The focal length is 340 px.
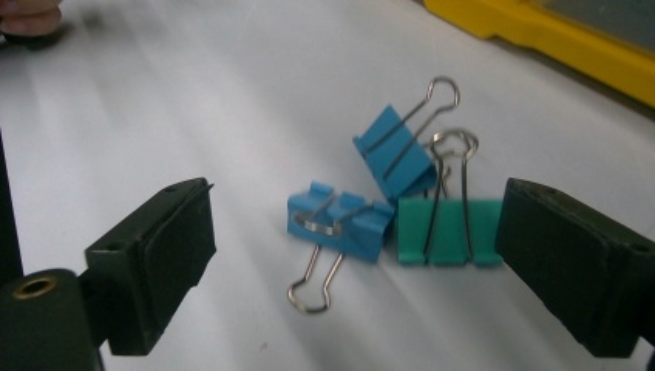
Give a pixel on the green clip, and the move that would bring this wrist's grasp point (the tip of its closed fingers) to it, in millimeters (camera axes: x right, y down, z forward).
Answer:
[448,231], offset (40, 12, 23)

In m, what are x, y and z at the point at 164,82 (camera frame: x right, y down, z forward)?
(-0.108, -0.068, 0.223)

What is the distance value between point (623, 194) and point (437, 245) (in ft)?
0.314

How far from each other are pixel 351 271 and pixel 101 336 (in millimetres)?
98

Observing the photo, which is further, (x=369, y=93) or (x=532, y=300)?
(x=369, y=93)

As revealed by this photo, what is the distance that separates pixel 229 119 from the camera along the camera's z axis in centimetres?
19.9

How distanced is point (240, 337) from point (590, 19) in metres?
0.229

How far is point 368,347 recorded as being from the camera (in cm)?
12.7

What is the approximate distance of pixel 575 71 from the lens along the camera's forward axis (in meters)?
0.199

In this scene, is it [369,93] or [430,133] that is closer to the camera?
[430,133]

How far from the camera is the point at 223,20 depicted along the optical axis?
261 mm

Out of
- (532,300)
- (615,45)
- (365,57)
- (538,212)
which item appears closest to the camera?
(538,212)

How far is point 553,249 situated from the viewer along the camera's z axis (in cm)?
7.8

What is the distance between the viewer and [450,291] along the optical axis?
0.446 feet

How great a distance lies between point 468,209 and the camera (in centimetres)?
13.4

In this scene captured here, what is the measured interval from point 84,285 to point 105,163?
0.504 ft

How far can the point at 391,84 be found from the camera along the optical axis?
20.7cm

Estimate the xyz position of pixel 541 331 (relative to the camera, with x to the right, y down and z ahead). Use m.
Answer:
(0.081, 0.055, 0.125)
